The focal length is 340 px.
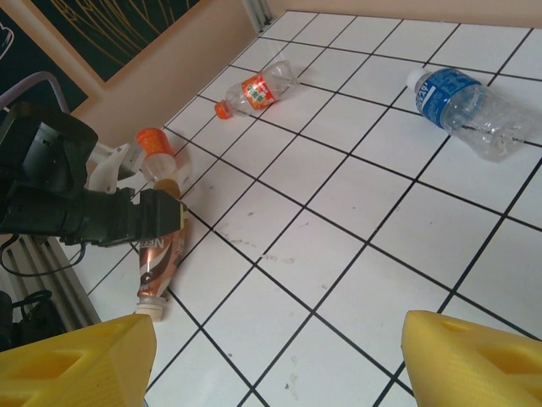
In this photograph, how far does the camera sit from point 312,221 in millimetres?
429

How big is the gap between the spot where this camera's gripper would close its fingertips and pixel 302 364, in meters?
0.277

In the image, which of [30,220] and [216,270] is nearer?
[30,220]

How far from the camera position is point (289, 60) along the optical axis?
0.657 meters

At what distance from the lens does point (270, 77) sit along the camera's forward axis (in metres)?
0.556

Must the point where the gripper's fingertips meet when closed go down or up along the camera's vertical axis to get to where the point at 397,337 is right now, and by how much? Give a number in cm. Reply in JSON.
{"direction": "down", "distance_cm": 9.0}

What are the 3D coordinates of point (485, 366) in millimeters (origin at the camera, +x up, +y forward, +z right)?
(-30, 61, 40)

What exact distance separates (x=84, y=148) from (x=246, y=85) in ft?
1.068

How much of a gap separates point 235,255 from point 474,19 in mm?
514

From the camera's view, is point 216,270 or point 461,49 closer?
point 216,270

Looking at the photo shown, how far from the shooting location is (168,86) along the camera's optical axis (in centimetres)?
74.4

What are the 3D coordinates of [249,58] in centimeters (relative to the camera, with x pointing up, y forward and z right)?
(31.8, 71.7, -4.6)

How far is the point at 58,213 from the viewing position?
32.7cm

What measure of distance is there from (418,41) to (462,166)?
0.882ft

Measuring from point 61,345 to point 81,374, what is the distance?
0.048 ft

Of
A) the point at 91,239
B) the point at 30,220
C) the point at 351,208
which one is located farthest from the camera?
the point at 351,208

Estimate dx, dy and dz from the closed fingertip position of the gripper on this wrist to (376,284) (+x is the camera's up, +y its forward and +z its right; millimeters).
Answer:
(-48, 261, 110)

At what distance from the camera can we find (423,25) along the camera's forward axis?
559mm

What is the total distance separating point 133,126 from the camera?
72.6cm

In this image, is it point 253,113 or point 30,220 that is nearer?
point 30,220

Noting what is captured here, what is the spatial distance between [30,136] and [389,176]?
0.384 meters

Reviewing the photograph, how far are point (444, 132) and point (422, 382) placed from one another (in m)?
0.416

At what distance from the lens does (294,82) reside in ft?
1.973

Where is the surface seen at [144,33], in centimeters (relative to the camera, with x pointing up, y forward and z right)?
(35.3, 67.5, -25.7)

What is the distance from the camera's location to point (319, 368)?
330 millimetres

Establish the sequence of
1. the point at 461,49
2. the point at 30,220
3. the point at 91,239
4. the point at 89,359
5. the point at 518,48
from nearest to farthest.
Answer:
the point at 89,359
the point at 30,220
the point at 91,239
the point at 518,48
the point at 461,49

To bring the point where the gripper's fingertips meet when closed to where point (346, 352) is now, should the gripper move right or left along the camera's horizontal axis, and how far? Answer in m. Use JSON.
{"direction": "right", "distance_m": 0.073}
